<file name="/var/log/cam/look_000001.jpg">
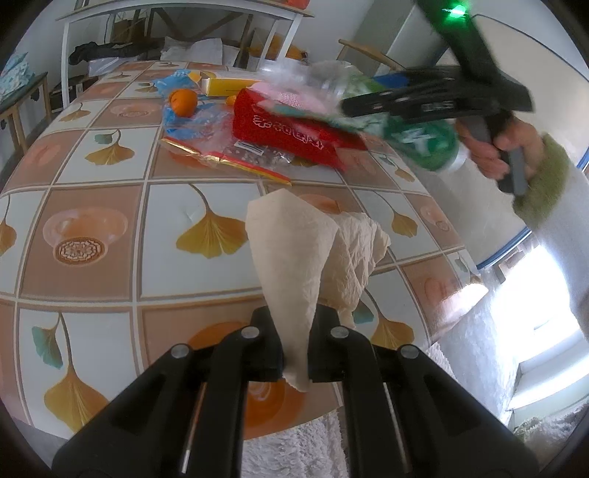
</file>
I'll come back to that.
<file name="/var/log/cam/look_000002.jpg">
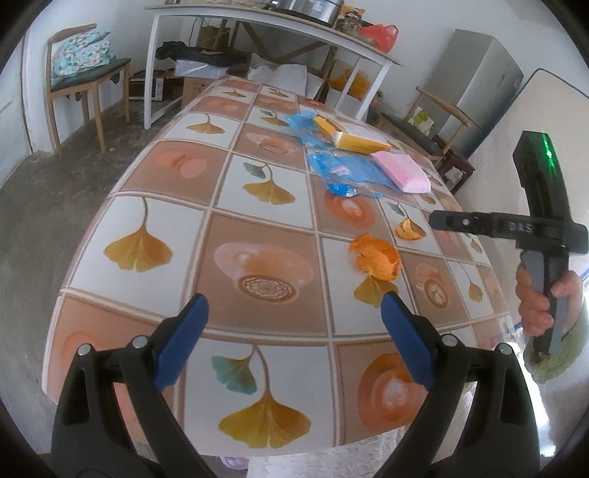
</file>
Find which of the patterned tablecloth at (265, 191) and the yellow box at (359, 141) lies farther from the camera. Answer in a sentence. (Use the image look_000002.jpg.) The yellow box lies farther out.
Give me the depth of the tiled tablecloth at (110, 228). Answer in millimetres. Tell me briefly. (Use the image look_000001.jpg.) 113 mm or so.
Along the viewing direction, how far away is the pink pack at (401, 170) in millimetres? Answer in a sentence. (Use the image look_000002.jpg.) Its depth is about 331 mm.
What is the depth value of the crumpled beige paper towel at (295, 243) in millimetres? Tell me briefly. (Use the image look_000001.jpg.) 92 mm or so.
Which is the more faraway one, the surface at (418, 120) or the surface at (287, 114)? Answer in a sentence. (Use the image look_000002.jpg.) The more distant is the surface at (418, 120).
